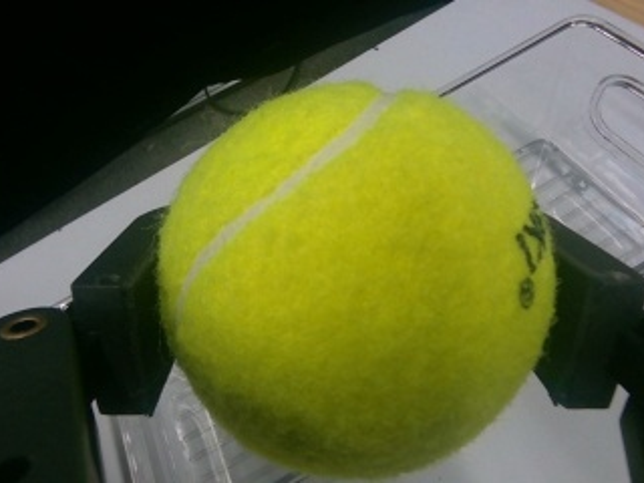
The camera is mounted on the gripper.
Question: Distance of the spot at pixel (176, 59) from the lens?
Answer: Somewhere near 1066 mm.

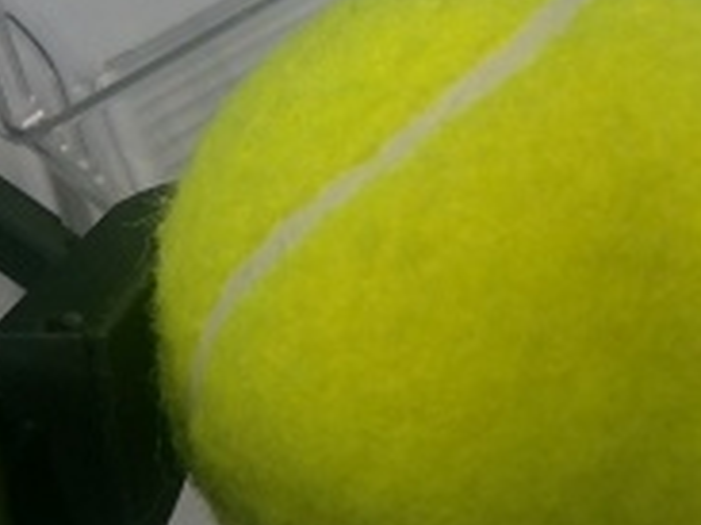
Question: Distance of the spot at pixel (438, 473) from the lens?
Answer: Somewhere near 60 mm.

